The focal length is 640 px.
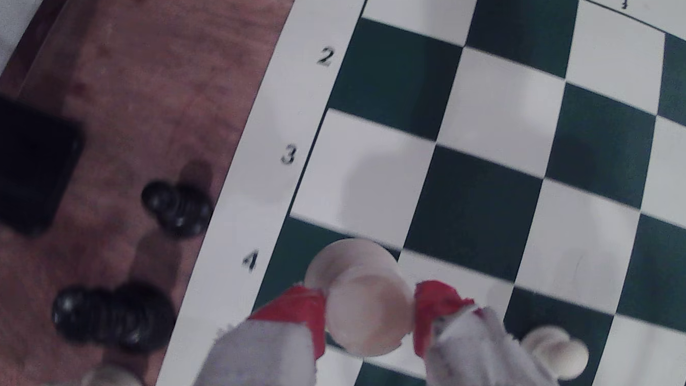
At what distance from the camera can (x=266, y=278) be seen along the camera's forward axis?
195 millimetres

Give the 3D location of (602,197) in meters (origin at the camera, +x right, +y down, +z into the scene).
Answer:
(0.086, 0.002, 0.196)

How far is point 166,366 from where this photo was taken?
191 millimetres

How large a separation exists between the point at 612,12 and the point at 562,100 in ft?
0.148

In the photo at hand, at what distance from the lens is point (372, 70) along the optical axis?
208 mm

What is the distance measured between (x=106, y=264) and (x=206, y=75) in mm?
73

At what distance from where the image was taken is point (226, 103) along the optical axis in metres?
0.208

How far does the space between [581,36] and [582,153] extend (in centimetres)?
4.5

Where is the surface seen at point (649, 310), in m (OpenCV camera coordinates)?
(0.103, 0.041, 0.187)

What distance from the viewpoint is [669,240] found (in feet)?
0.628

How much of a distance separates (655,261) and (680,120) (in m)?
0.054

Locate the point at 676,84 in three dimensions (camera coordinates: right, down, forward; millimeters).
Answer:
(123, -40, 203)

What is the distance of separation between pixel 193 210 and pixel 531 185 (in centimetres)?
10.8

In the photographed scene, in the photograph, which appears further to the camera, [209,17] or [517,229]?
[209,17]

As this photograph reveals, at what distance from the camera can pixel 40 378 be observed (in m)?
0.192

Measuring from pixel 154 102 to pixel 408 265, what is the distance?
102mm

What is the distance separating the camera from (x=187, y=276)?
19.7 centimetres

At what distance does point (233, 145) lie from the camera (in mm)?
205

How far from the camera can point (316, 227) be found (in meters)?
0.198
